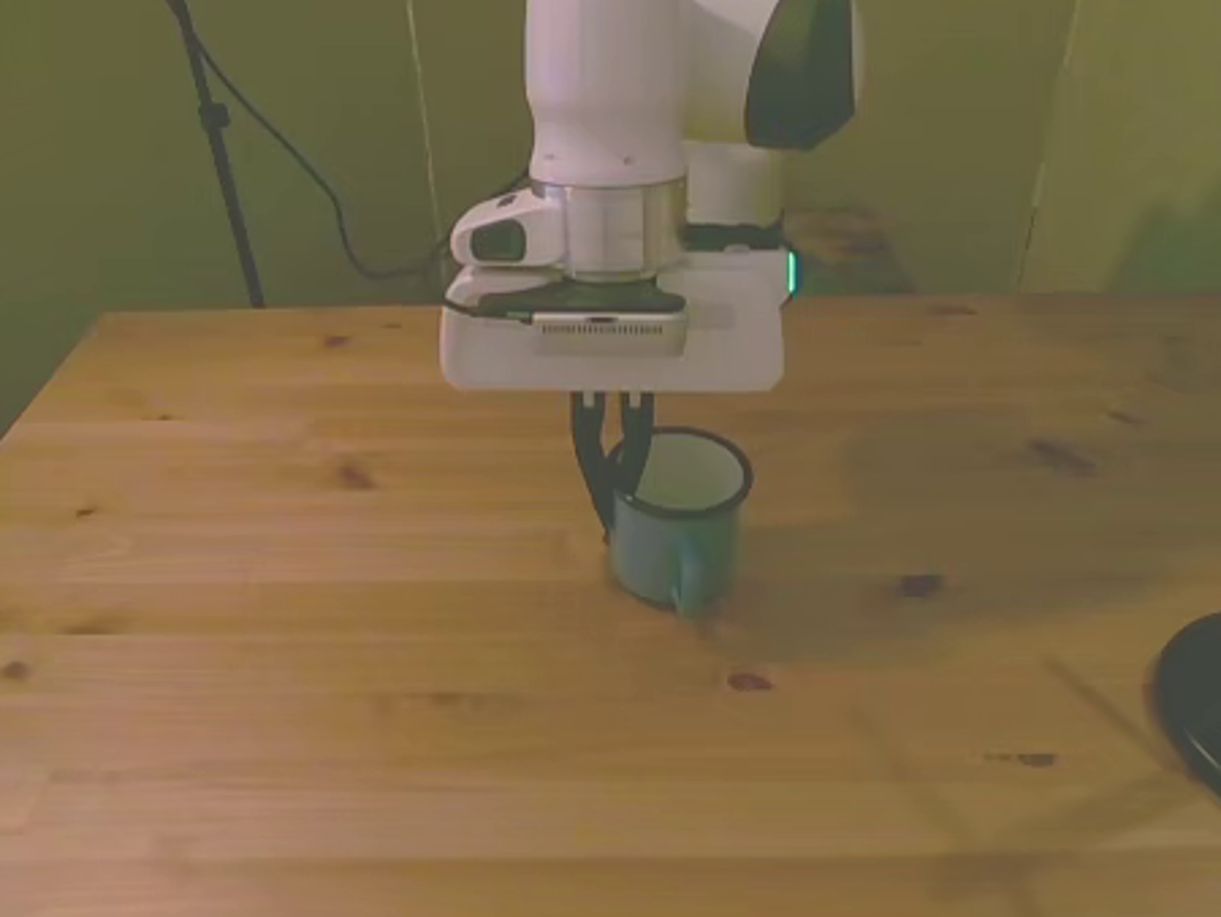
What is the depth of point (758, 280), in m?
0.587
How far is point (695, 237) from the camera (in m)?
0.594
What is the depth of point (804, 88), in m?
0.577
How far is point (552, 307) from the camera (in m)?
0.607
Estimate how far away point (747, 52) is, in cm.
58.3
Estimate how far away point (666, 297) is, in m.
0.595
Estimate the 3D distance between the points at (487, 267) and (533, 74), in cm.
10.6
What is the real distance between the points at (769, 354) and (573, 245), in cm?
12.9
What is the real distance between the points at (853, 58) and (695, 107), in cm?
8.9
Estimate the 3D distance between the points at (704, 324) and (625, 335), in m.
0.045
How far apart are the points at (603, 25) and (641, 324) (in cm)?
16.6
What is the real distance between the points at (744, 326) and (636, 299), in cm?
6.3
